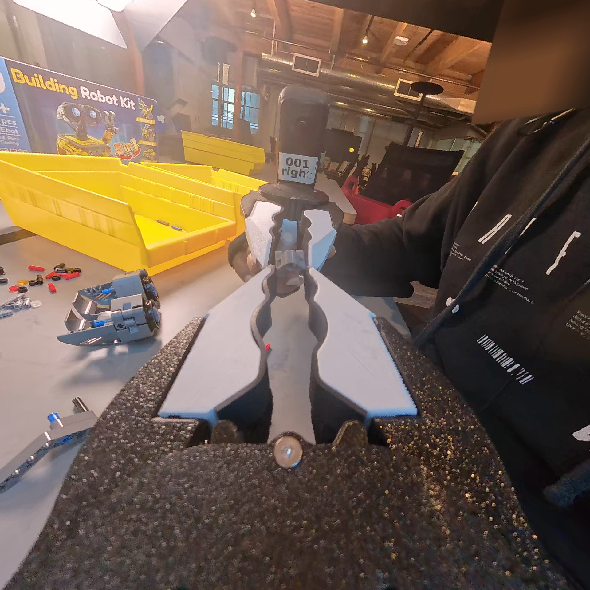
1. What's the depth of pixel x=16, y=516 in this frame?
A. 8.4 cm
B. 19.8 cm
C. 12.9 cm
C
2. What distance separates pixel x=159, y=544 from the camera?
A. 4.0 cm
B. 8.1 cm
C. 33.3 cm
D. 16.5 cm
A
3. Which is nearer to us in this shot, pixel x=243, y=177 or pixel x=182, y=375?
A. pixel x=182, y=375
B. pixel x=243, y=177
A
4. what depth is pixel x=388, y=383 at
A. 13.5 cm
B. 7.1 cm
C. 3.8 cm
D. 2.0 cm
B
